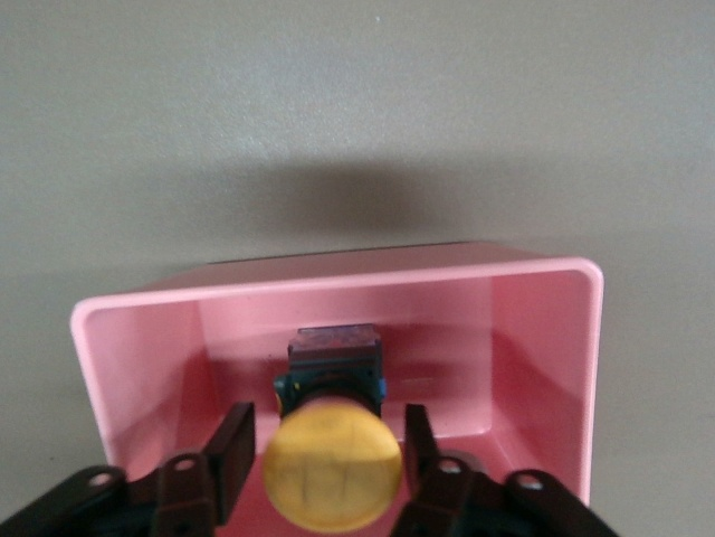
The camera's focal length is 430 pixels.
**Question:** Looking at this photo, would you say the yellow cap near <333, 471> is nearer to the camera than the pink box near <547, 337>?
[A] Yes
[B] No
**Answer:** A

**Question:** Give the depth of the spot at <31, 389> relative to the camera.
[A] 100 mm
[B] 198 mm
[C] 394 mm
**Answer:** B

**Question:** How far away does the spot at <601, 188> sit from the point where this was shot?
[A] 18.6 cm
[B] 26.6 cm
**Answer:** A

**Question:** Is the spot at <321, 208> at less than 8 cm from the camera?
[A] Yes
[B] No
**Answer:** B

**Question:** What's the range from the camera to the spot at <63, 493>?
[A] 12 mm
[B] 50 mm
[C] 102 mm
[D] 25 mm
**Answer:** C

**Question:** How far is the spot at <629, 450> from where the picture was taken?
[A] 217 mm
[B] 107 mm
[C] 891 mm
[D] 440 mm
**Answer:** A

